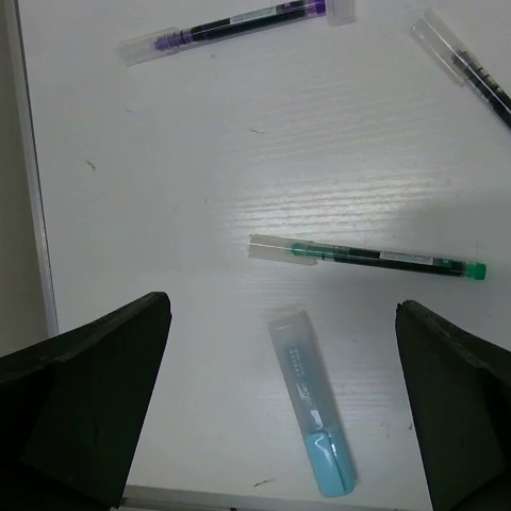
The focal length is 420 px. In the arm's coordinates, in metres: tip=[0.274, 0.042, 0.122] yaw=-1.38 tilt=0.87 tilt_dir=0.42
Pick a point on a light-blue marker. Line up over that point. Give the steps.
Light-blue marker: pixel (310, 410)
Spot straight below the gripper: (335, 278)
Error right in the image: about -0.014 m
Error up in the image: about -0.084 m
Image right, in the arm's axes = (cos(yaw), sin(yaw)) = (cos(-1.38), sin(-1.38)) = (0.190, -0.982)
Image up, in the arm's axes = (-sin(yaw), cos(yaw)) = (0.982, 0.190)
Move = error right * image right + error up * image up = -0.014 * (0.190, -0.982) + (-0.084) * (0.982, 0.190) = (-0.085, -0.002) m
Goal = tip + move = (0.274, 0.042) + (-0.085, -0.002) = (0.189, 0.040) m
Distance to move = sqrt((-0.085)^2 + (-0.002)^2) = 0.085 m
Lined up to begin with (within 0.02 m)? 0.085 >= 0.02, so no
